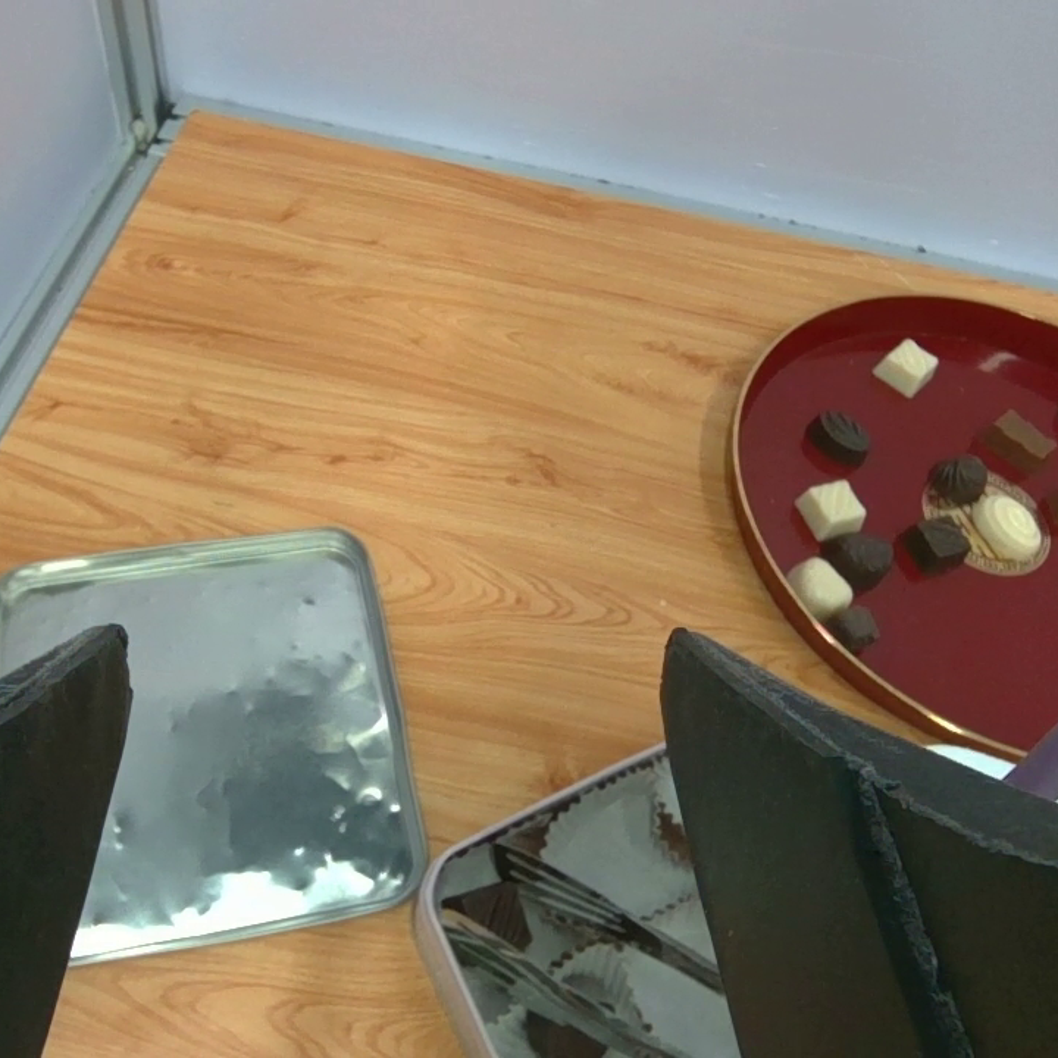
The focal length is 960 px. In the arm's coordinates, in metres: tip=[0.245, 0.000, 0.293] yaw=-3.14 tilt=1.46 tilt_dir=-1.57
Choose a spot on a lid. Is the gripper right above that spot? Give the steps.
Lid: at (197, 751)
Spot straight below the gripper: (348, 970)
Offset right in the image ≈ -0.072 m
Offset up in the image ≈ 0.089 m
Image right, in the arm's axes = (cos(yaw), sin(yaw)) = (cos(-3.14), sin(-3.14)) = (-1.000, -0.002)
Image up, in the arm's axes = (-sin(yaw), cos(yaw)) = (0.002, -1.000)
Move = offset right × image right + offset up × image up = -0.072 × (-1.000, -0.002) + 0.089 × (0.002, -1.000) = (0.072, -0.089) m
Goal = tip + move = (0.245, 0.000) + (0.072, -0.089) = (0.317, -0.089) m
Length of the move = √(0.072² + (-0.089)²) = 0.114 m
Lined up (within 0.02 m)? 0.114 ≥ 0.02, so no
